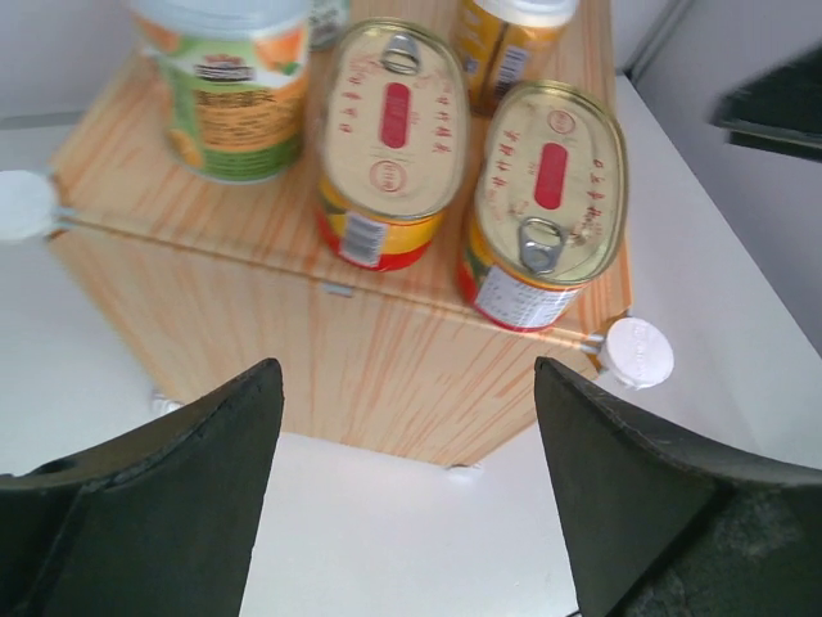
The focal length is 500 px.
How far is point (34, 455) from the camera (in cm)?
45.1
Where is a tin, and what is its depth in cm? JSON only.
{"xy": [543, 234], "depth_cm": 22.0}
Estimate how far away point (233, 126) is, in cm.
22.8
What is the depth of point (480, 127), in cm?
31.6
